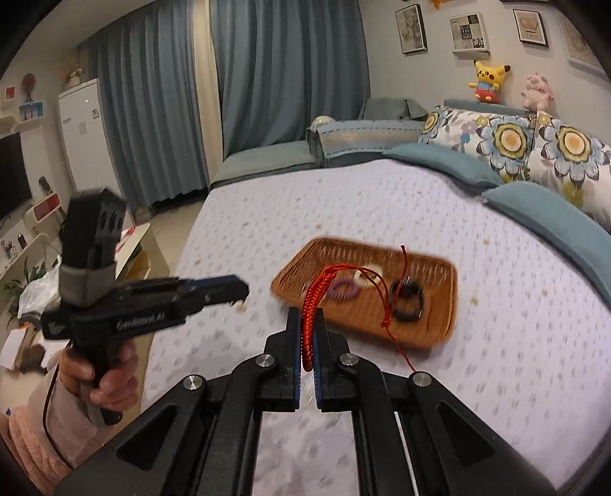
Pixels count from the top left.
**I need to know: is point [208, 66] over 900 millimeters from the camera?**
yes

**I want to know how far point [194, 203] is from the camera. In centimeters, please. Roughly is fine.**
~234 centimeters

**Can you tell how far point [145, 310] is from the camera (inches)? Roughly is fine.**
~4 inches

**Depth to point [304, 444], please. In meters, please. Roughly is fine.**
~0.21 meters

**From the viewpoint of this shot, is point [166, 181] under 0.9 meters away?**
no

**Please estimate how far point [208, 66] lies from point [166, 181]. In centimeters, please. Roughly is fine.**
~125 centimeters

